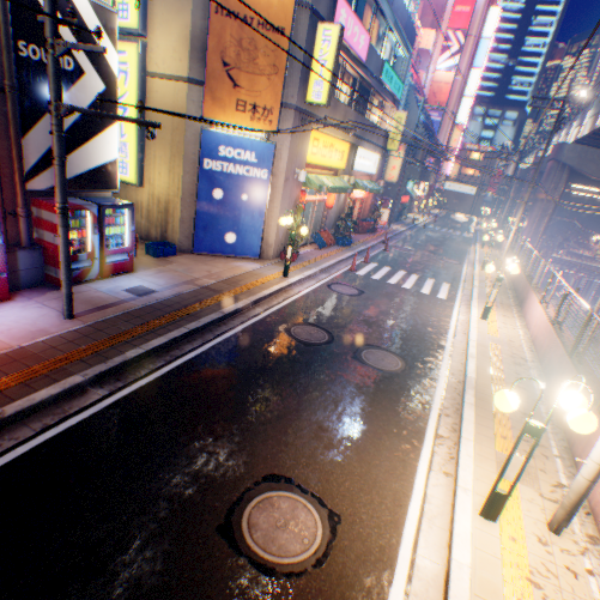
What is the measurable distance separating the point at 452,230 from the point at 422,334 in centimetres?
3637

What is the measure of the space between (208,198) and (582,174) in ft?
109

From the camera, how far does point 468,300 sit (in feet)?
55.7

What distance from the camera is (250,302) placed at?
37.6 feet

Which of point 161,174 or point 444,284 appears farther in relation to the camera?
point 444,284

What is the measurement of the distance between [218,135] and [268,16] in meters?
3.96

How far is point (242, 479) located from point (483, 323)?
36.4 ft

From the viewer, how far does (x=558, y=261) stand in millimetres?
38565

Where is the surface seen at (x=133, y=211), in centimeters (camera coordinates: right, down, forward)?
(-478, -251, 1126)

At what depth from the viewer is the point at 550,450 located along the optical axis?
7.03 meters

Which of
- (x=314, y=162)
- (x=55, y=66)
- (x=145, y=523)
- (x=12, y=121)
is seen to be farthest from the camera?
(x=314, y=162)

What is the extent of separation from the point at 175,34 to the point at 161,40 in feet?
1.98

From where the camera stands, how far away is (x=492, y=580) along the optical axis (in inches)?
171

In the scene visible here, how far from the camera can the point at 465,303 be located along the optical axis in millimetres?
16335

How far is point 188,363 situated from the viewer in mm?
8035

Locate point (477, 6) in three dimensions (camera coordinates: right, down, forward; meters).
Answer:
(22.68, -37.22, 51.25)

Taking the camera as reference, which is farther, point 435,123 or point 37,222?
point 435,123

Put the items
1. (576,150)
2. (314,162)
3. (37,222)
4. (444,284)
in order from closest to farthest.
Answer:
(37,222)
(314,162)
(444,284)
(576,150)

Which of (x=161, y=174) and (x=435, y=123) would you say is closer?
(x=161, y=174)

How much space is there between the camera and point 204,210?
14419mm

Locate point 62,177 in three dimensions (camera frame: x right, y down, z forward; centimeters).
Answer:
(-450, -229, 748)

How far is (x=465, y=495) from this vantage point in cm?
557

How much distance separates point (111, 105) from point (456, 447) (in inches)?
461
